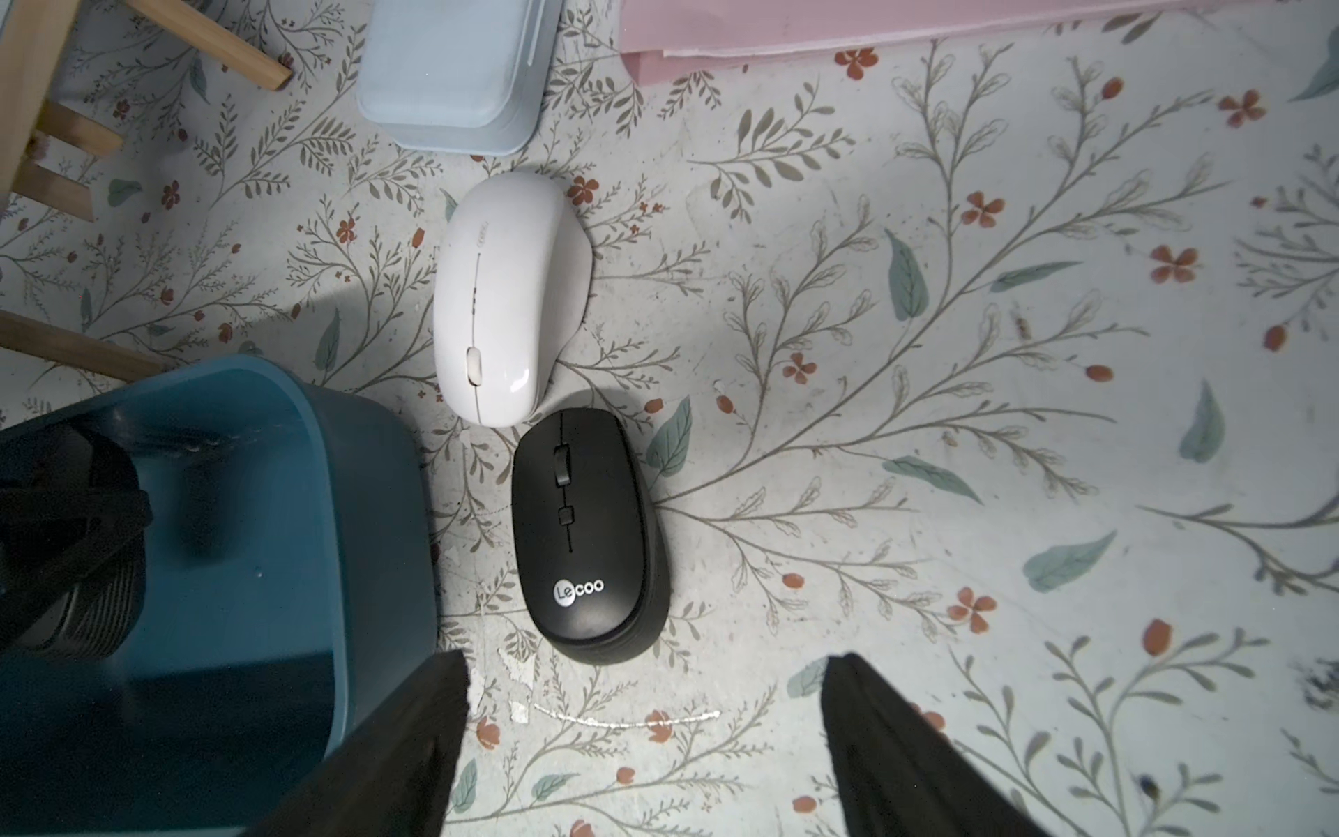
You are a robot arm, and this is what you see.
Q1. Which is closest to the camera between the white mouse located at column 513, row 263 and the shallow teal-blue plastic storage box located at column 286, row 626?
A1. the white mouse

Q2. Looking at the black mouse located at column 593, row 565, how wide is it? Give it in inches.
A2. about 2 in

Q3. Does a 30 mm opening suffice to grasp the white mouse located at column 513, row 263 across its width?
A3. no

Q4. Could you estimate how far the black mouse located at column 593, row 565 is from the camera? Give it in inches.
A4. about 7 in

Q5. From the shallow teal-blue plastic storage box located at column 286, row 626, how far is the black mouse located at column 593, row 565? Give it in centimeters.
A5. about 19 cm

